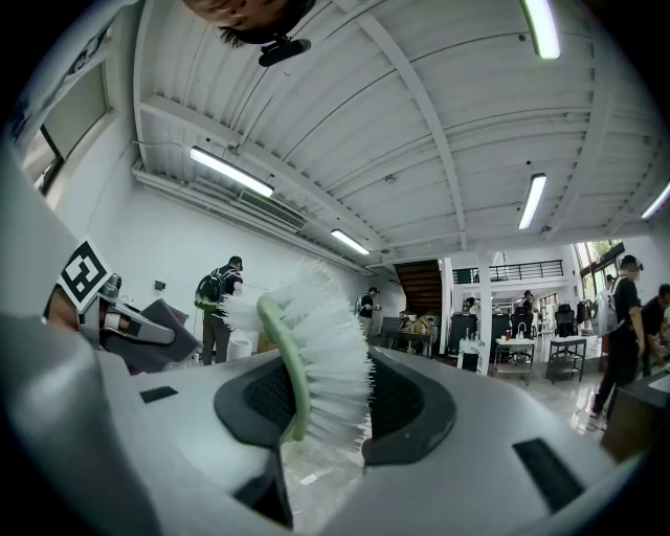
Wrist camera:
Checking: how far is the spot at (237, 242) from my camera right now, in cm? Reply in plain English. The spot at (237, 242) lies at roughly 263.2 centimeters from the camera.
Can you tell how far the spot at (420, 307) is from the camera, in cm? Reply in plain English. The z-distance from the camera to the spot at (420, 307) is 446.2 centimeters.
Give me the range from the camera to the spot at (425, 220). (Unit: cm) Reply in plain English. The spot at (425, 220) has a depth from the camera of 247.8 centimeters.
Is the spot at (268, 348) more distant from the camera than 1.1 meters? Yep
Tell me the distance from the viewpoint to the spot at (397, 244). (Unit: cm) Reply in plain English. The spot at (397, 244) is at a depth of 321.1 centimeters.
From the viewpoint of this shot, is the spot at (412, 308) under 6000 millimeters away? Yep
